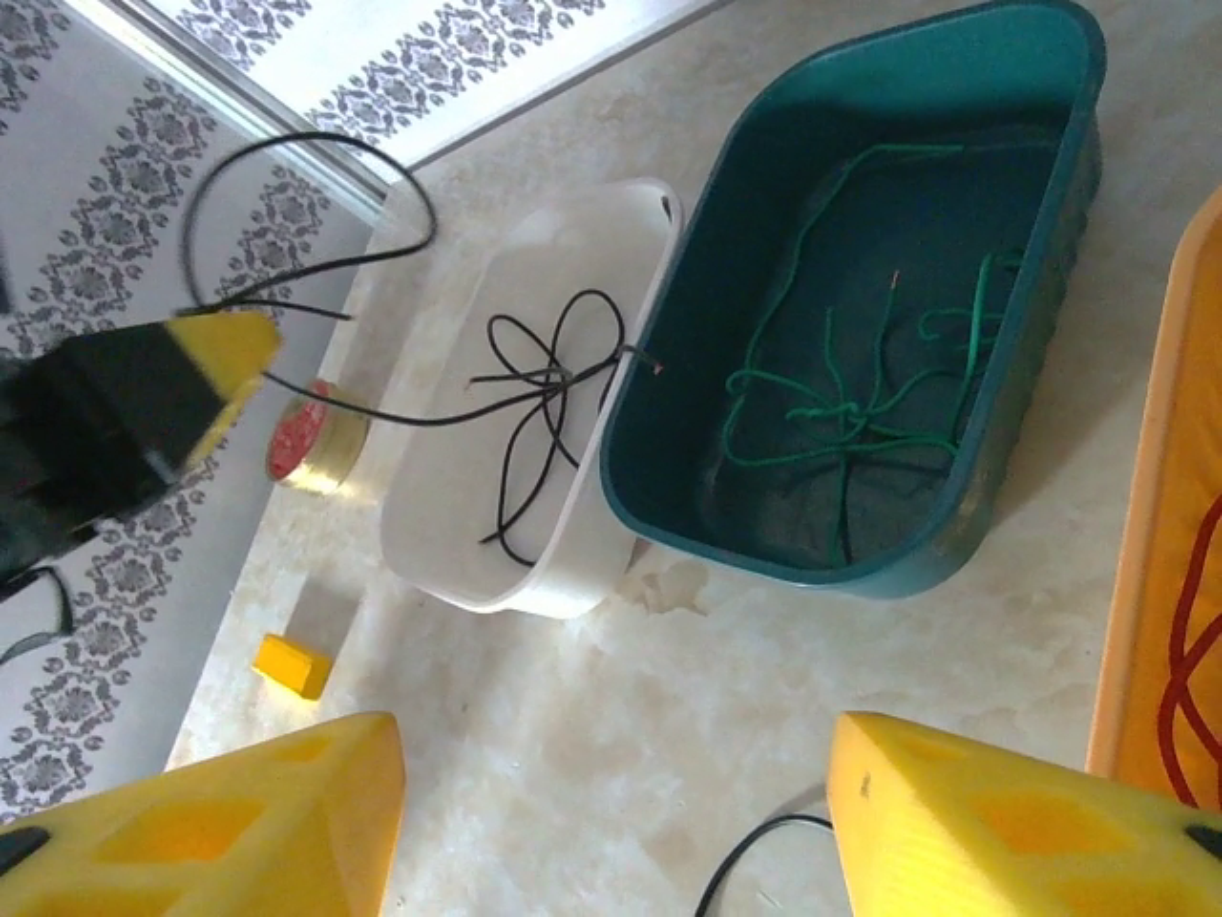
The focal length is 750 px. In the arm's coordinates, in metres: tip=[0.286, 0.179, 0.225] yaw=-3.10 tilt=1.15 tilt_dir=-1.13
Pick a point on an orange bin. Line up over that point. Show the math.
Orange bin: pixel (1156, 654)
Spot straight below the gripper: (1055, 849)
Offset right in the image ≈ 0.047 m
Offset up in the image ≈ 0.041 m
Image right, in the arm's axes = (cos(yaw), sin(yaw)) = (cos(-3.10), sin(-3.10)) = (-0.999, -0.042)
Image up, in the arm's axes = (-sin(yaw), cos(yaw)) = (0.042, -0.999)
Move = offset right × image right + offset up × image up = 0.047 × (-0.999, -0.042) + 0.041 × (0.042, -0.999) = (-0.045, -0.043) m
Goal = tip + move = (0.286, 0.179) + (-0.045, -0.043) = (0.241, 0.136) m
Distance to move = √((-0.045)² + (-0.043)²) = 0.062 m
Lined up already (within 0.02 m)? 0.062 ≥ 0.02, so no
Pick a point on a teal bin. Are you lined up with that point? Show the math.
Teal bin: pixel (850, 329)
Spot straight below the gripper: (1055, 849)
Offset right in the image ≈ -0.025 m
Offset up in the image ≈ 0.221 m
Image right, in the arm's axes = (cos(yaw), sin(yaw)) = (cos(-3.10), sin(-3.10)) = (-0.999, -0.042)
Image up, in the arm's axes = (-sin(yaw), cos(yaw)) = (0.042, -0.999)
Move = offset right × image right + offset up × image up = -0.025 × (-0.999, -0.042) + 0.221 × (0.042, -0.999) = (0.034, -0.220) m
Goal = tip + move = (0.286, 0.179) + (0.034, -0.220) = (0.320, -0.041) m
Distance to move = √(0.034² + (-0.220)²) = 0.223 m
Lined up (within 0.02 m)? 0.223 ≥ 0.02, so no
